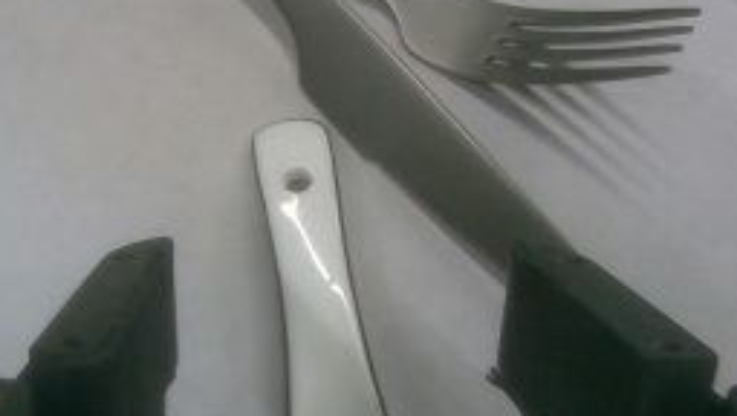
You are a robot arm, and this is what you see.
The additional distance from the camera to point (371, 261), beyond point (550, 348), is 5.1 centimetres.
